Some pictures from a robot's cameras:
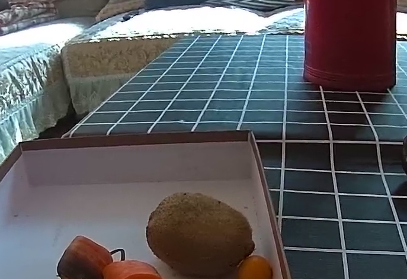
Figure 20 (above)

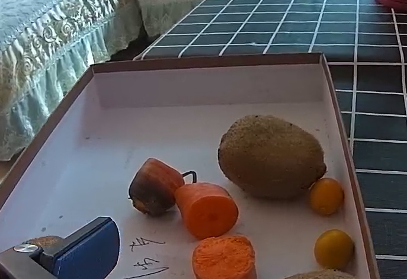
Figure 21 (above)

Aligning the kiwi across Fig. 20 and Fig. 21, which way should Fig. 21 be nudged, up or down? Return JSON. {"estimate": "down"}
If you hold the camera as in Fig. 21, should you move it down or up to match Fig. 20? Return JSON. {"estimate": "up"}
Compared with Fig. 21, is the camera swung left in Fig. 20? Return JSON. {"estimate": "no"}
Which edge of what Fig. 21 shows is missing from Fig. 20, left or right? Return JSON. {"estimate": "left"}
